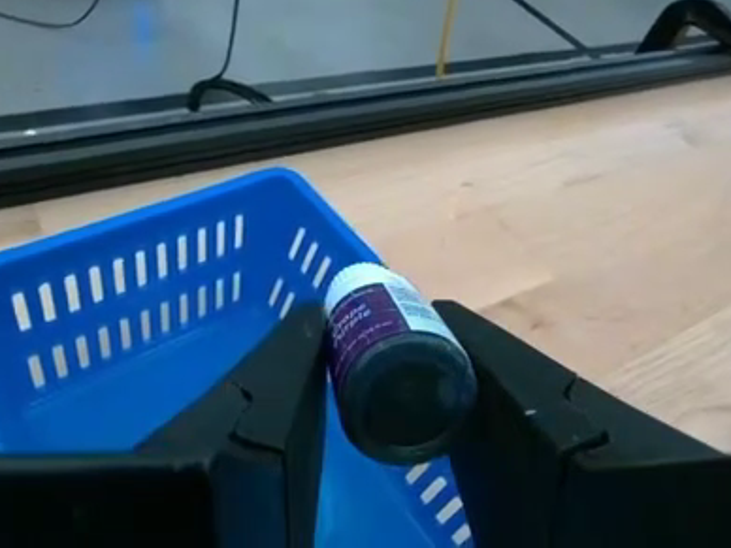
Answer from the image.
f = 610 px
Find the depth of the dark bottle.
0.079m
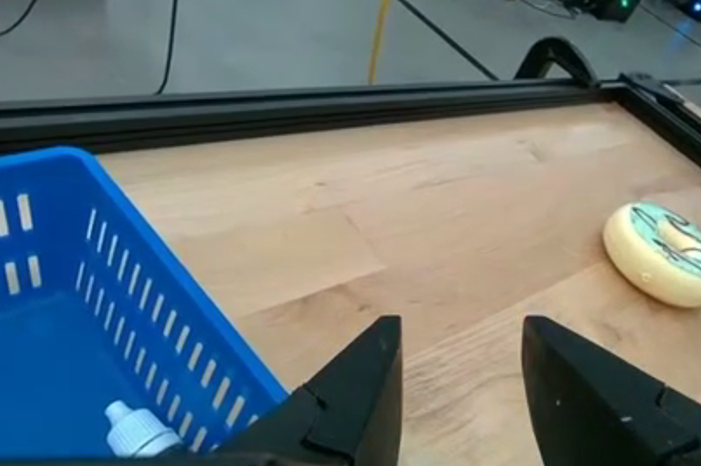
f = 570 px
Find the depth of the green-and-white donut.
0.347m
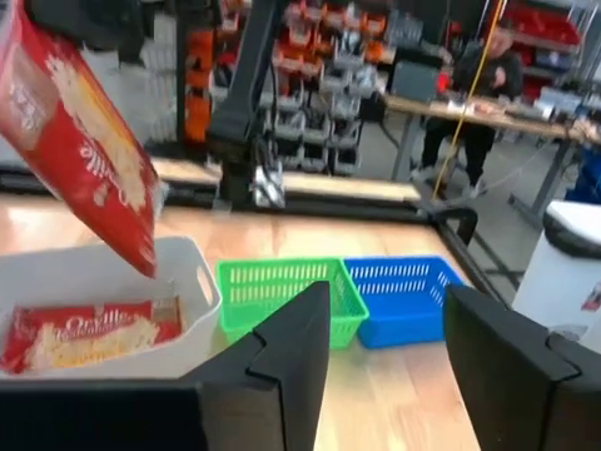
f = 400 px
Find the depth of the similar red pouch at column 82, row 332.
0.371m
